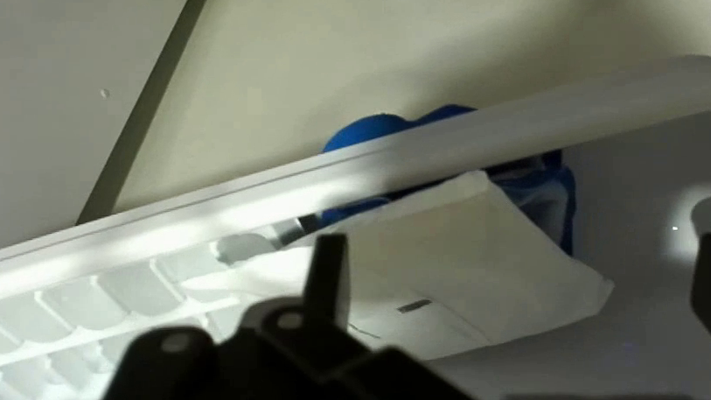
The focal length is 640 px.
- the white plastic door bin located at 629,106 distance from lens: 24.2cm
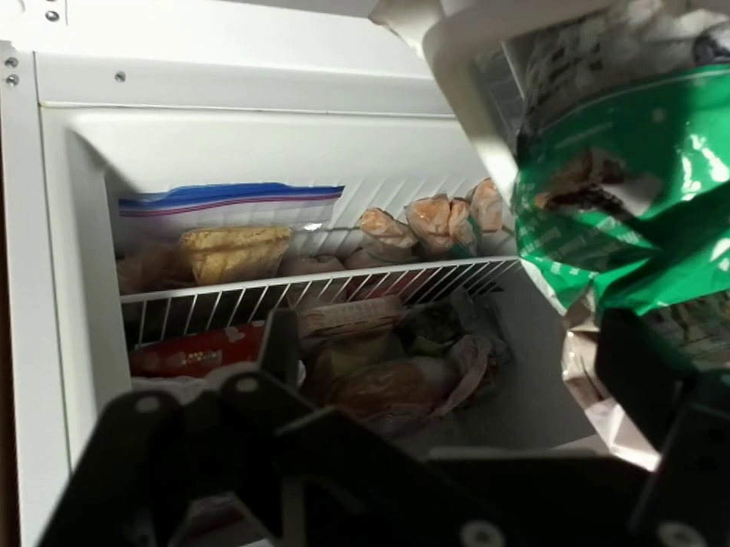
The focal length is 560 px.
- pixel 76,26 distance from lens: 46.3cm
